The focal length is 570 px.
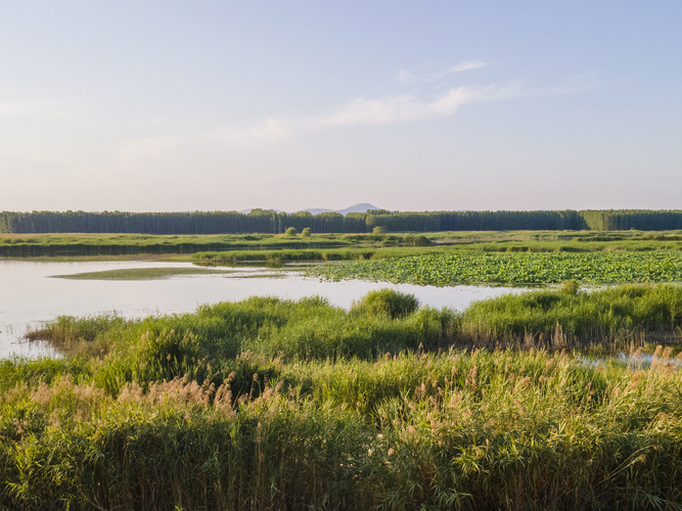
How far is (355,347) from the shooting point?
48.3 ft

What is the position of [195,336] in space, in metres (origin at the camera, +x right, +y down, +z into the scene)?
(-2.93, 1.66, 11.74)

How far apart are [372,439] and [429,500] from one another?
1.00 meters

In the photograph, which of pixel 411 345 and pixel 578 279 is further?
pixel 578 279

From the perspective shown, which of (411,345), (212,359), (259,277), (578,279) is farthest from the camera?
(259,277)

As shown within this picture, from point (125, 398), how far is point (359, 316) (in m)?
11.3

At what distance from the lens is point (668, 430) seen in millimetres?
6353

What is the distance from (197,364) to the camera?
406 inches

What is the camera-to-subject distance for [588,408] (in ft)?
23.8

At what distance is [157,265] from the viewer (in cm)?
4725

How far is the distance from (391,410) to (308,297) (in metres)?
12.9

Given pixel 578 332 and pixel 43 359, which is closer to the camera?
pixel 43 359

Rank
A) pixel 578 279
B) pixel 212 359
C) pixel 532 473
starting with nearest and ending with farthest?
1. pixel 532 473
2. pixel 212 359
3. pixel 578 279

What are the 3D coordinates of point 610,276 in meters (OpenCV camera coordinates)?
(15.22, 1.19, 30.88)

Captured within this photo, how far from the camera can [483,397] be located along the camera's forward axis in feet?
27.0

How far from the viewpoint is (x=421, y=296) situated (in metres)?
26.3

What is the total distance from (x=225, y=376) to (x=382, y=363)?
2.82 metres

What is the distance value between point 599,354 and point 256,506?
11.9 meters

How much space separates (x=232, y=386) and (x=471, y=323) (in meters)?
8.92

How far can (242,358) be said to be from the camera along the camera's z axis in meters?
10.4

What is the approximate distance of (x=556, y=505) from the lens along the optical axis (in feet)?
20.3

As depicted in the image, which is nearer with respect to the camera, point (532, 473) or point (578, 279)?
point (532, 473)

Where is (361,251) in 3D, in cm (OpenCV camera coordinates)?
(205, -31, 5492)
